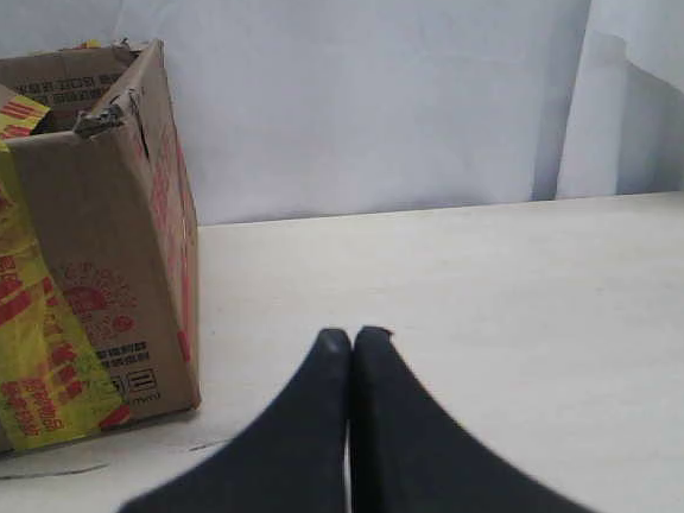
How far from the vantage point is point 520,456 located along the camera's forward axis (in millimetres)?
344

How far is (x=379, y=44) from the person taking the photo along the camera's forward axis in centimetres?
60.0

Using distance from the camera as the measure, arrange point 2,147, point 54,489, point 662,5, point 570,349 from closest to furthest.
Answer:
point 2,147 → point 54,489 → point 570,349 → point 662,5

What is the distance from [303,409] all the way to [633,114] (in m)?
0.693

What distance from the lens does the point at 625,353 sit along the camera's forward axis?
0.426 metres

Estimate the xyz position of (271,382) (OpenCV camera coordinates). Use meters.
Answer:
(-0.049, 0.088, 0.412)

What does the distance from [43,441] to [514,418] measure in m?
0.291

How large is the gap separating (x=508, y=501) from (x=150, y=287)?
298 mm

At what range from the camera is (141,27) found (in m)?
0.566

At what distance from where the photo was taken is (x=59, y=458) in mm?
360

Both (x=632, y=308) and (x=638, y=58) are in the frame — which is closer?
(x=632, y=308)

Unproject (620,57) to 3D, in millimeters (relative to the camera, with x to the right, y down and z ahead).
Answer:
(295, -211, 621)

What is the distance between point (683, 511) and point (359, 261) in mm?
330

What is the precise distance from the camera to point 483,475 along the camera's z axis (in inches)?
2.67

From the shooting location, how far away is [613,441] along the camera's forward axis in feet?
1.155

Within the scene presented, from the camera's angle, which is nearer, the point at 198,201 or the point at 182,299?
the point at 182,299

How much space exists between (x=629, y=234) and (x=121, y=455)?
50.4 centimetres

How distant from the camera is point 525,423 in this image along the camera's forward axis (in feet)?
1.206

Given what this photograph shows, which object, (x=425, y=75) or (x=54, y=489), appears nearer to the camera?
(x=54, y=489)

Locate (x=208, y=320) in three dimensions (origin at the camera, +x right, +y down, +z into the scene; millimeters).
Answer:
(-110, 52, 486)

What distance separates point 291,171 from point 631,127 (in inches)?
15.36

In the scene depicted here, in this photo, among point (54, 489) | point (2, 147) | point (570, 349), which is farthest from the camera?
point (570, 349)

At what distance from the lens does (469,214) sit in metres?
0.659
